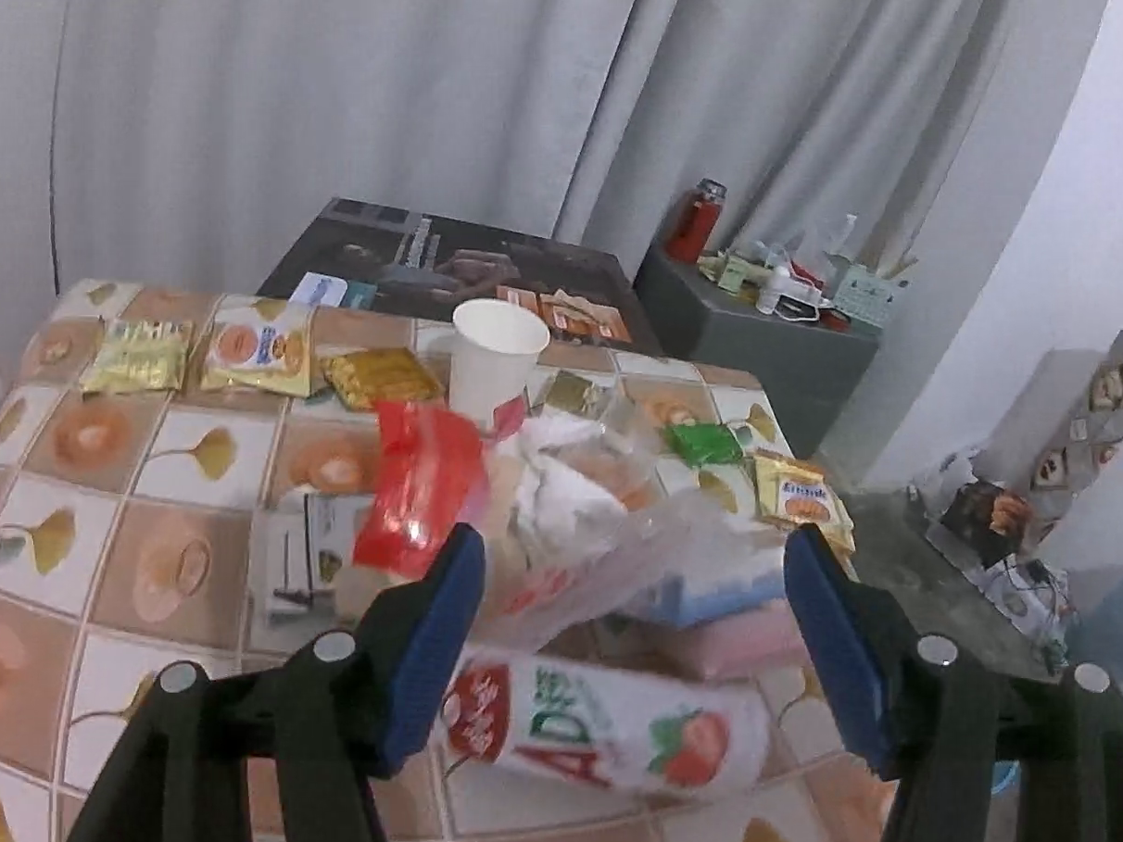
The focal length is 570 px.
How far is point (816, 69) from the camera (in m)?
1.15
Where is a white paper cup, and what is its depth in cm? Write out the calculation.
Pixel: (500, 340)
Opposite edges: (455, 341), (526, 380)
Apparent span = √((526 − 455)² + (380 − 341)²) = 81 px
Physical span ≈ 6.0 cm
Depth = focal length × physical span / apparent span = 570 × 6.0 / 81 = 42.2 cm
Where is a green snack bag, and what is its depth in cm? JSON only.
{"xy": [701, 445], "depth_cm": 50.4}
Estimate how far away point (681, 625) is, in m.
0.27
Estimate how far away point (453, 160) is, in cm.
100.3
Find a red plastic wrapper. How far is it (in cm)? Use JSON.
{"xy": [429, 483], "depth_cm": 25.3}
